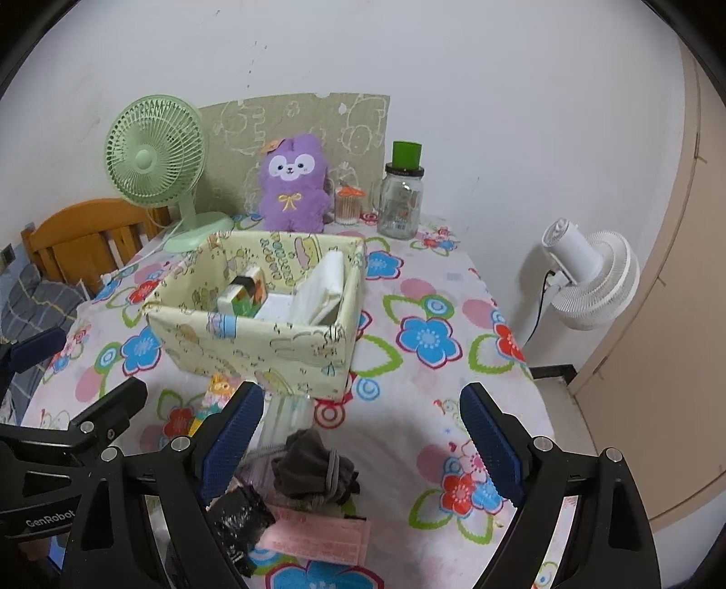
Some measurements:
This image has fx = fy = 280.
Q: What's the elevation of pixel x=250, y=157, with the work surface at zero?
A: Its height is 140 mm.
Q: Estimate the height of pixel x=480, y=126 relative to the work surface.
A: It's 242 mm up.
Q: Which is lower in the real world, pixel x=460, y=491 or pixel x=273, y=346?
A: It's pixel x=460, y=491.
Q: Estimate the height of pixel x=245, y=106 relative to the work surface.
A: It's 264 mm up.
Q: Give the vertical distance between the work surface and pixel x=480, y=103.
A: It's 298 mm up.
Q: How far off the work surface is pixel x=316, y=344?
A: It's 85 mm up.
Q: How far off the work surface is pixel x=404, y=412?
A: It's 0 mm up.
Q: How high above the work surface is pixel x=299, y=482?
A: It's 40 mm up.
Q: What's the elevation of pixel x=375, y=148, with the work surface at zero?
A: It's 153 mm up.
